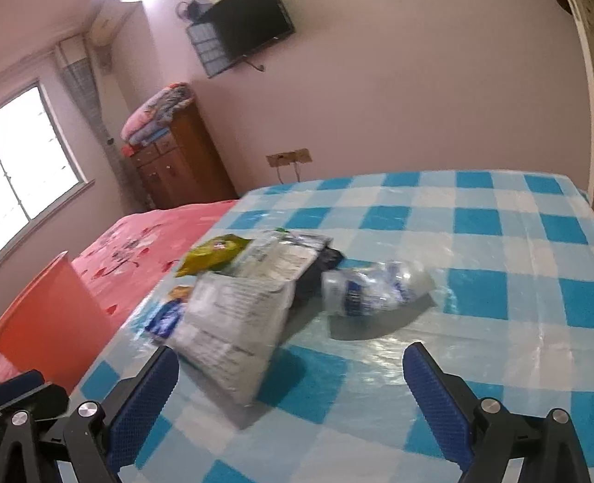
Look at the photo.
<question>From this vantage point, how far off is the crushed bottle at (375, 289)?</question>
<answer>22.0 cm</answer>
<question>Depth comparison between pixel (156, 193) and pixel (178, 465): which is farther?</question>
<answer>pixel (156, 193)</answer>
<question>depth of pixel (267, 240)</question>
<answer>31.5 cm</answer>
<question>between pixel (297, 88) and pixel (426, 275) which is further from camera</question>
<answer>pixel (297, 88)</answer>
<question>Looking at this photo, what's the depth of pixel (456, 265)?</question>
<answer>23.7 cm</answer>
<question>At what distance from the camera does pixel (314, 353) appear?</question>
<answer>21.3 cm</answer>
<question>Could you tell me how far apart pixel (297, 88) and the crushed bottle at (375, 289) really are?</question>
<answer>152.1 cm</answer>
